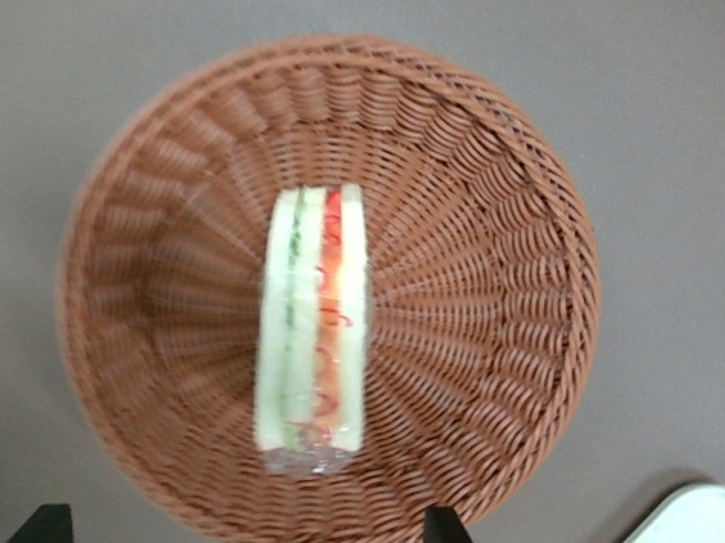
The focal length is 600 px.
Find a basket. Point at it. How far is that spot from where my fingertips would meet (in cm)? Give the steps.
Where the fingertips would meet: pixel (252, 514), depth: about 16.3 cm
Basket: pixel (482, 247), depth: about 35.4 cm
Ahead = object depth - fingertip depth = 35.4 - 16.3 = 19.1 cm
Right of the fingertips: about 12.3 cm
Down from the fingertips: about -9.8 cm
Distance = sqrt(ahead^2 + right^2 + down^2) = sqrt(19.1^2 + 12.3^2 + (-9.8)^2) = 24.7 cm
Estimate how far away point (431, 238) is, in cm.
35.1
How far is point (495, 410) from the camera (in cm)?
36.1
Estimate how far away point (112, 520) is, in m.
0.413
